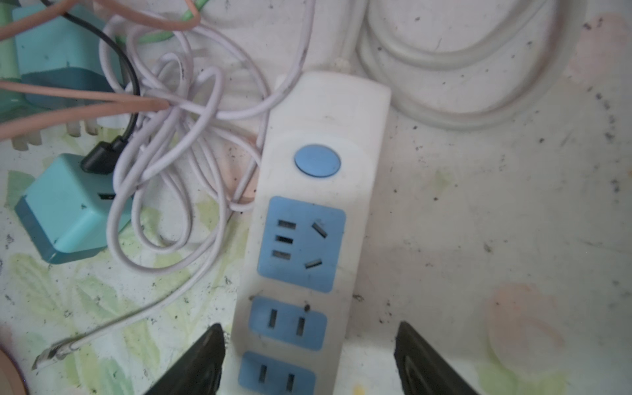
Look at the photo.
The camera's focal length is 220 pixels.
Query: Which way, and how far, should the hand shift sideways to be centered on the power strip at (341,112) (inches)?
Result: Right 0.6 inches
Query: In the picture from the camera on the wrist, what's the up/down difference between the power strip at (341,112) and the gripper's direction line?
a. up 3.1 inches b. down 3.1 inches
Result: a. up 3.1 inches
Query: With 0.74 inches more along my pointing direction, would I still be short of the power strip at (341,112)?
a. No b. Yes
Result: b. Yes
